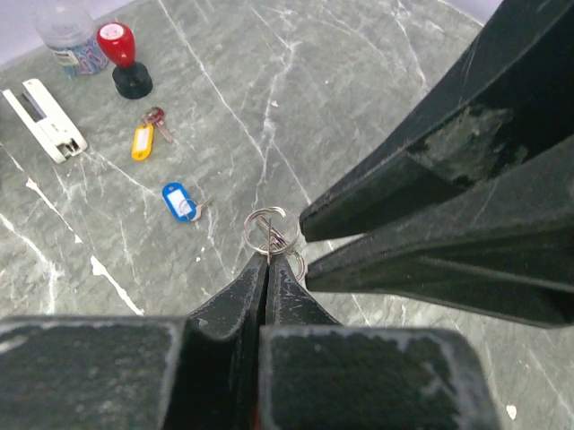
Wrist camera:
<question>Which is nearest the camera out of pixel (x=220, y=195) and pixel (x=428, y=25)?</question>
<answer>Pixel (x=220, y=195)</answer>
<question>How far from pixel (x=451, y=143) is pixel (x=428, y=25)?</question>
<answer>About 51.0 cm</answer>
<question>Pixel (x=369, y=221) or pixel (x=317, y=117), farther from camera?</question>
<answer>Pixel (x=317, y=117)</answer>
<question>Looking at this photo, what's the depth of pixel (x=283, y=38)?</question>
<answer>About 47.3 cm</answer>
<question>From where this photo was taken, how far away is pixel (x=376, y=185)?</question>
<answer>About 10.9 cm</answer>
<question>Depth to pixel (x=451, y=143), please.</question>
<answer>About 9.8 cm</answer>
